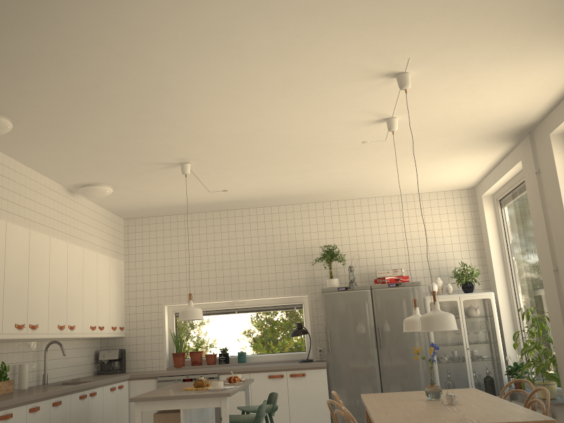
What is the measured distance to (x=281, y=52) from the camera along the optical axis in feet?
11.6

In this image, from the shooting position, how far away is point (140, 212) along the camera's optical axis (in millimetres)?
7550

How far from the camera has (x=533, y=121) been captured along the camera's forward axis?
5.18 metres

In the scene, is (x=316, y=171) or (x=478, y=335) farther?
(x=478, y=335)

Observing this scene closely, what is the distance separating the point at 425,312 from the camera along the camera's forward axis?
6.94 m

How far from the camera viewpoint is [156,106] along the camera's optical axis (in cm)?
420

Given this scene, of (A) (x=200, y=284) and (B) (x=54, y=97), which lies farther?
(A) (x=200, y=284)

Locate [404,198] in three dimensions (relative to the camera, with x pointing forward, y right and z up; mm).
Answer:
(7662, 1555, 174)

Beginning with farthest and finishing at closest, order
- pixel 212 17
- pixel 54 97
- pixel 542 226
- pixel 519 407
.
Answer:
pixel 542 226
pixel 54 97
pixel 519 407
pixel 212 17

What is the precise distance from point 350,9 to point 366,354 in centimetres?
460

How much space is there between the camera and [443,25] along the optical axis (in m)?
3.38

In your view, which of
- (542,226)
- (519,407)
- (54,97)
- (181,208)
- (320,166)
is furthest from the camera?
(181,208)

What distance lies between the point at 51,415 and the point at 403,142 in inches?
152

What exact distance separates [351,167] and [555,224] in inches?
78.0

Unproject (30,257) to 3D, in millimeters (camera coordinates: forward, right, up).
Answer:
(5267, -2250, -410)

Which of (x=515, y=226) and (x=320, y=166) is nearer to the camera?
(x=320, y=166)

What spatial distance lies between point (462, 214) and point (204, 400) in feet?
14.2

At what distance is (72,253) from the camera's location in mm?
6179

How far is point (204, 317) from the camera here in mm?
7741

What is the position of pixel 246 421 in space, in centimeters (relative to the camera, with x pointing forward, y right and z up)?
(468, -28, -163)

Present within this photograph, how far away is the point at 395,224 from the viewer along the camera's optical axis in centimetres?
761

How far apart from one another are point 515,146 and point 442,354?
2.47m

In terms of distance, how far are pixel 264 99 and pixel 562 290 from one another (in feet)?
9.93
